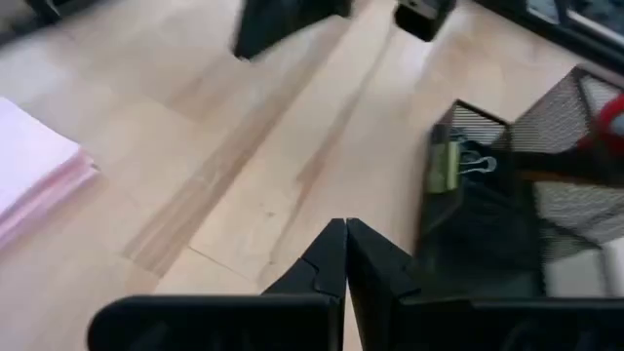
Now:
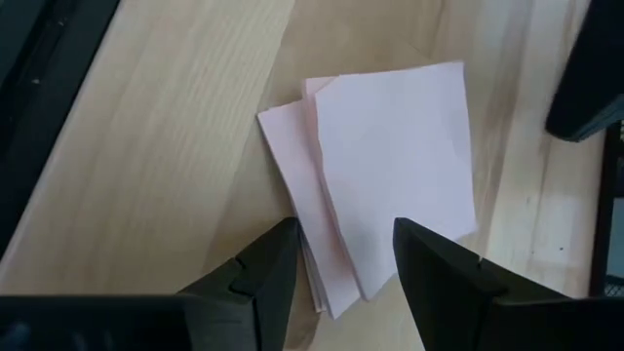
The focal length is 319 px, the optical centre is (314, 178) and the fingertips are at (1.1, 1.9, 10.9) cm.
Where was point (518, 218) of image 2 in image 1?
[248, 230]
